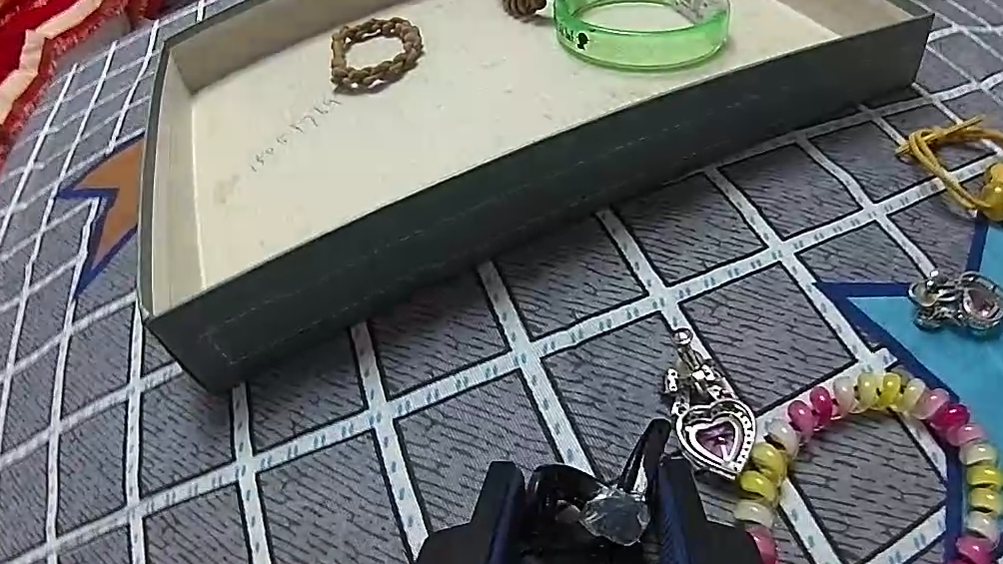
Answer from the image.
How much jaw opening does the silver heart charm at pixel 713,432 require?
Roughly 19 mm.
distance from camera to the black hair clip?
Estimated at 115 mm.
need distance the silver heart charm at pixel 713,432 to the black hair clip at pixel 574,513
Looks like 39 mm.
